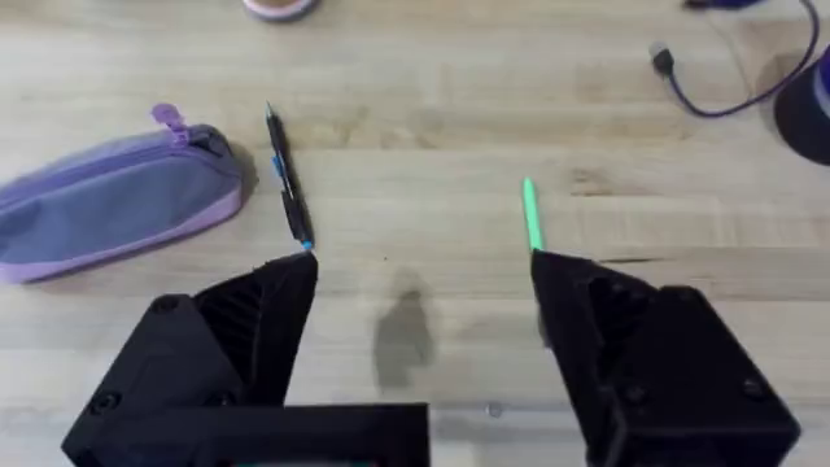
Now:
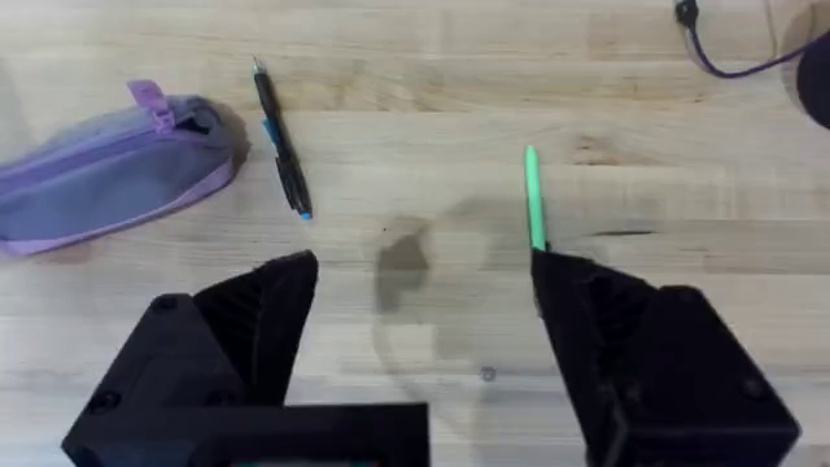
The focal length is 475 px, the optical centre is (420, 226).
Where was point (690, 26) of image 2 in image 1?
[668, 74]
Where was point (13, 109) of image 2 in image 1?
[40, 150]
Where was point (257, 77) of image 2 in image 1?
[269, 119]
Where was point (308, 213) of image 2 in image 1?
[309, 242]
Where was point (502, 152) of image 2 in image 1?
[501, 185]
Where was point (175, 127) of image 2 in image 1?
[189, 144]
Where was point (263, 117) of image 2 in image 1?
[273, 154]
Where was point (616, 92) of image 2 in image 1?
[606, 131]
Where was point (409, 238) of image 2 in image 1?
[410, 266]
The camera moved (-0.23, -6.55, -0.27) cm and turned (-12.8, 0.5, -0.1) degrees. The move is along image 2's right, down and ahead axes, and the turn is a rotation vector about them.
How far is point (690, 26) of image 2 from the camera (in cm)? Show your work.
In image 1: (668, 74)
Lens distortion: small
Without the rotation = (668, 74) rotated by (12.8, -0.5, 0.1) degrees = (689, -53)
Shift in y = -53 − 26 = -79 px
Pixels from centre = -53 − 226 = -279 px
Depth = (focal length × move down − pixels from centre × move ahead) / shift = (475 × (-6.55) − (-279) × (-0.27)) / (-79) = (-3111.25 − 75.33) / (-79) = -3186.58 / (-79) = 40.3 cm
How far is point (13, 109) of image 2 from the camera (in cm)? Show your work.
In image 1: (40, 150)
Lens distortion: small
Without the rotation = (40, 150) rotated by (12.8, -0.5, 0.1) degrees = (8, 33)
Shift in y = 33 − 109 = -76 px
Pixels from centre = 33 − 226 = -193 px
Depth = (focal length × move down − pixels from centre × move ahead) / shift = (475 × (-6.55) − (-193) × (-0.27)) / (-76) = (-3111.25 − 52.11) / (-76) = -3163.36 / (-76) = 41.6 cm
